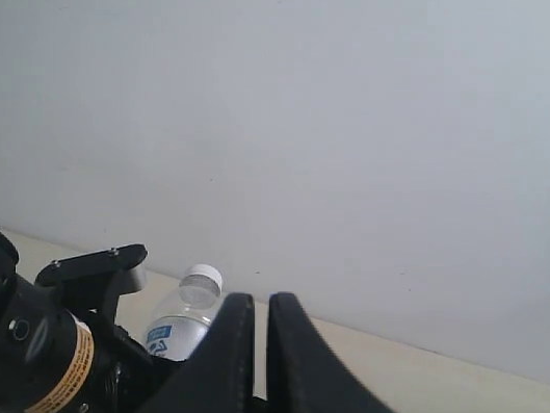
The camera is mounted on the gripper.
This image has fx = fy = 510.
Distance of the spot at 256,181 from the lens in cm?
The depth is 71.4 cm.

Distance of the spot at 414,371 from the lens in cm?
The depth is 67.8 cm.

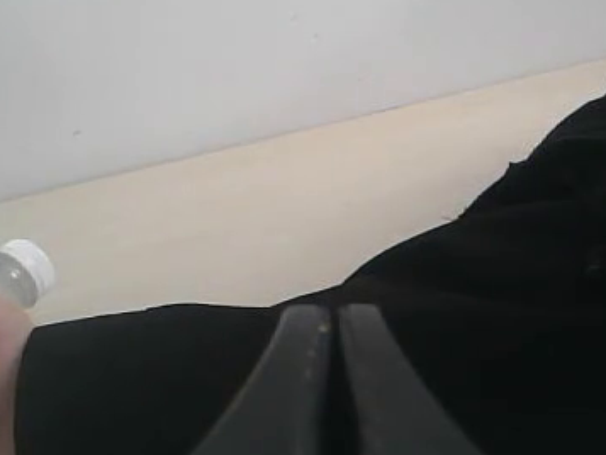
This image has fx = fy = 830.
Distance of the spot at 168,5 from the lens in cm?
The depth is 64.6 cm.

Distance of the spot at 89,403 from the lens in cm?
The depth is 26.5 cm.

